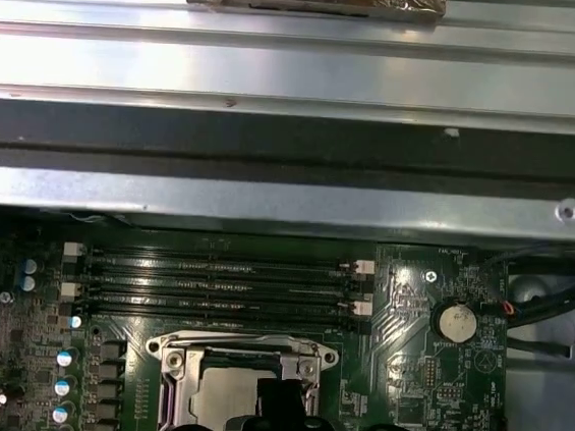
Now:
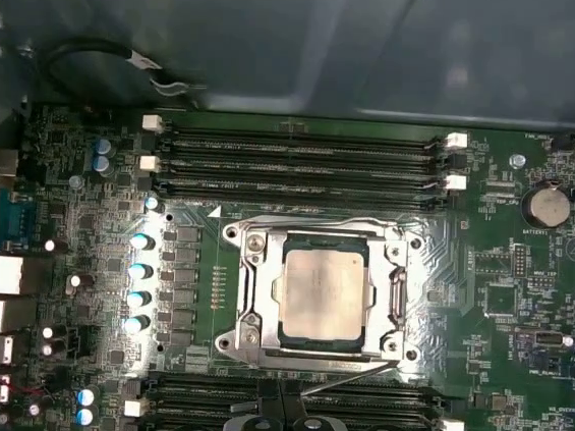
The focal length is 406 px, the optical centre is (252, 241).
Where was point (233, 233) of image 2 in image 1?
[155, 347]
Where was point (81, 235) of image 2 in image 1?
[12, 348]
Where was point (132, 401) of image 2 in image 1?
out of view
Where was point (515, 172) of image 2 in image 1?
[428, 287]
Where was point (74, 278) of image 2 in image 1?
[2, 396]
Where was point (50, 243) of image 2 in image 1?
out of view
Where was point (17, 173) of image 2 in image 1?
out of view
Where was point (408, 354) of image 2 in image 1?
out of view
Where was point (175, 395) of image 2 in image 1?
out of view
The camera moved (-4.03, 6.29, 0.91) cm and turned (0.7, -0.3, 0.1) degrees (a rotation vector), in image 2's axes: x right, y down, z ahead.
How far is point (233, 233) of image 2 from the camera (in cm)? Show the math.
Match in image 1: (155, 347)
Lens distortion: small
Corrected for the turn = (155, 347) rotated by (-0.7, 0.3, -0.1) degrees = (157, 352)
Parallax in y = 352 - 233 = 119 px
Pixels from centre = 352 - 241 = 111 px
Depth = (focal length * move down - pixels from centre * move ahead) / parallax = (406 * 6.29 - 111 * 0.91) / 119 = (2553.74 - 101.01) / 119 = 2452.73 / 119 = 20.6 cm
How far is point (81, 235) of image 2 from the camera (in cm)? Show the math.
Match in image 1: (12, 348)
Lens distortion: small
Corrected for the turn = (12, 348) rotated by (-0.7, 0.3, -0.1) degrees = (14, 353)
Parallax in y = 353 - 235 = 118 px
Pixels from centre = 353 - 241 = 112 px
Depth = (focal length * move down - pixels from centre * move ahead) / parallax = (406 * 6.29 - 112 * 0.91) / 118 = (2553.74 - 101.92) / 118 = 2451.82 / 118 = 20.8 cm
